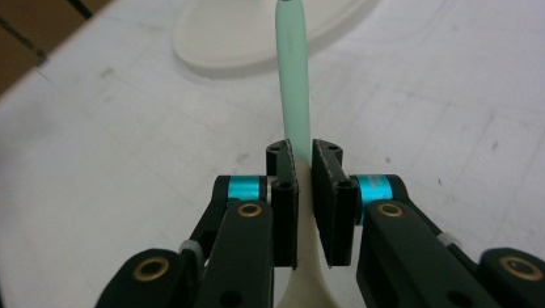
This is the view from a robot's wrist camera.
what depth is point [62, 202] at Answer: 21.9 cm
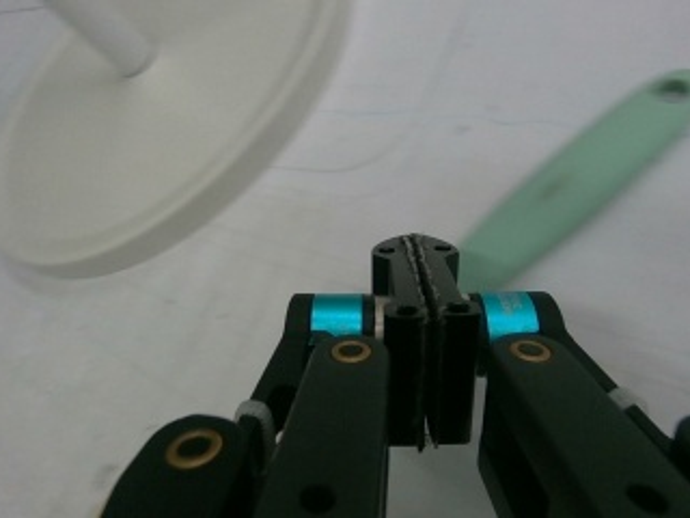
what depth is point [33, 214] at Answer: 20.7 cm
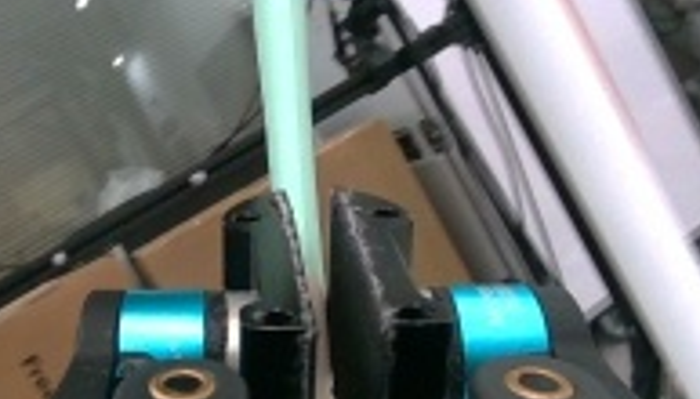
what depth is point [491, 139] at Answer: 158.6 cm
